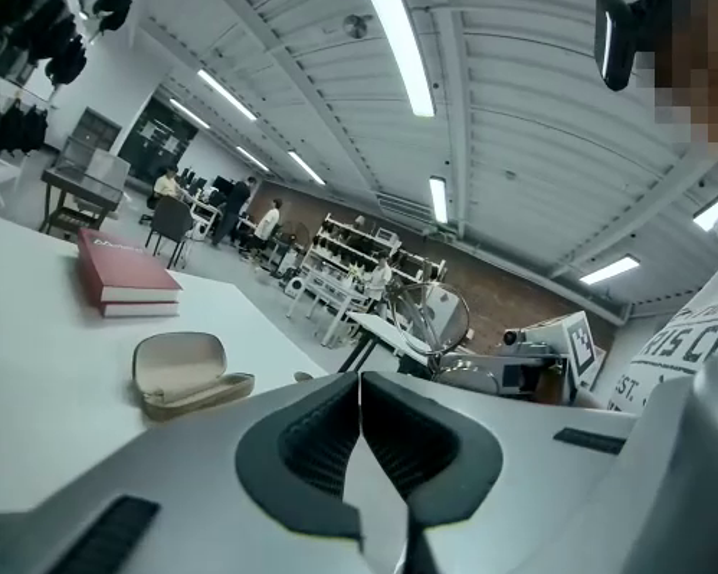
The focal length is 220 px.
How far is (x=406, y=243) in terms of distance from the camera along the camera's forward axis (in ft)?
14.620

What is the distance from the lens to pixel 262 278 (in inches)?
156.51

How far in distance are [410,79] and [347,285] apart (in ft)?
7.883

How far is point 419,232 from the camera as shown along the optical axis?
173.83 inches

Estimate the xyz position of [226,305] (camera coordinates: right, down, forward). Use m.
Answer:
(-0.406, 0.064, 0.610)

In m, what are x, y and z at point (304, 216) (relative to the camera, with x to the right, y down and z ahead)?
(-1.237, -1.584, 4.649)

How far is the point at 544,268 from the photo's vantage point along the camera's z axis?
3508 mm

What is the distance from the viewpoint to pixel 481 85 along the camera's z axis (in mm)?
1251

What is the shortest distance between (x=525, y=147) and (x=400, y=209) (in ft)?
9.240

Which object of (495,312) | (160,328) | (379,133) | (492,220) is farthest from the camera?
(495,312)

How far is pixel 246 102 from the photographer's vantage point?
10.112 ft

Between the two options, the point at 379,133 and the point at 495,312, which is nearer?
the point at 379,133

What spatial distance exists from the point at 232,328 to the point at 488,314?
4.360m

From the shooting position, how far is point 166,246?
95.39 inches

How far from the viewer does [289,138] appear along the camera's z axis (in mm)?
3952

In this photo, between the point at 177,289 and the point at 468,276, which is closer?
the point at 177,289

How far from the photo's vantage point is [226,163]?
4103 millimetres

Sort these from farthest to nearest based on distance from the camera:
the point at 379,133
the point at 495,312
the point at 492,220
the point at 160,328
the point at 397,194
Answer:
the point at 397,194 > the point at 495,312 > the point at 492,220 > the point at 379,133 > the point at 160,328

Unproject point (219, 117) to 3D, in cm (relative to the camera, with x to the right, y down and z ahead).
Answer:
(-322.3, -384.0, 358.7)

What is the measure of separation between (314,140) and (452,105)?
3.040 m

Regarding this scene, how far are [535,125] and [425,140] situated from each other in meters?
1.370

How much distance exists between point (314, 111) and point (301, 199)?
2.395m

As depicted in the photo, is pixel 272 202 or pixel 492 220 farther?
pixel 272 202
